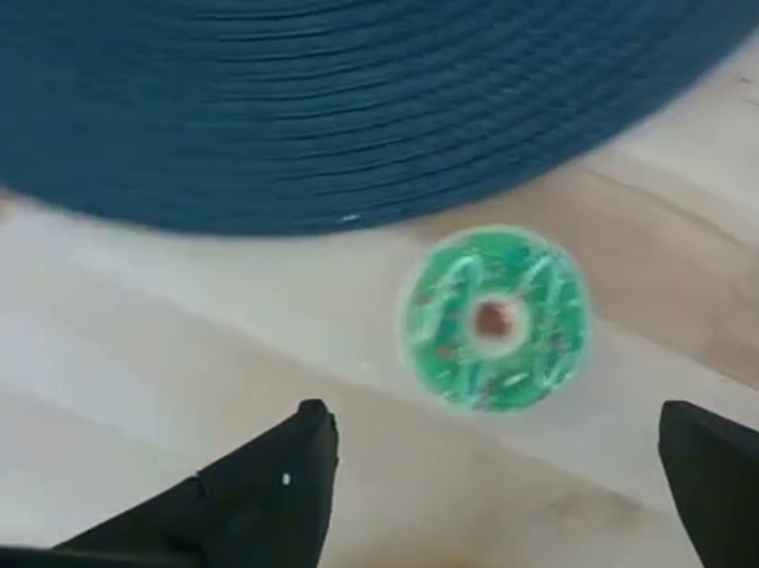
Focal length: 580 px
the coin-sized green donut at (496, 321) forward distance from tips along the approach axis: 3 centimeters
